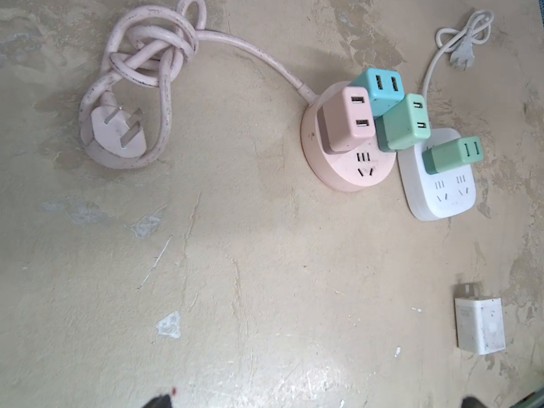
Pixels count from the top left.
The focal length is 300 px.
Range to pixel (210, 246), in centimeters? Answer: Roughly 25.3 centimeters.
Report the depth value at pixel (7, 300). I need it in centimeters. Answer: Roughly 20.7 centimeters from the viewpoint.
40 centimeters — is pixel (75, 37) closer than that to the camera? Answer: Yes
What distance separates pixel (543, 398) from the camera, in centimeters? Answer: That's 38.6 centimeters.
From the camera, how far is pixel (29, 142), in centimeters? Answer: Approximately 22.3 centimeters.
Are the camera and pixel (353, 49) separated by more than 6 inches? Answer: Yes
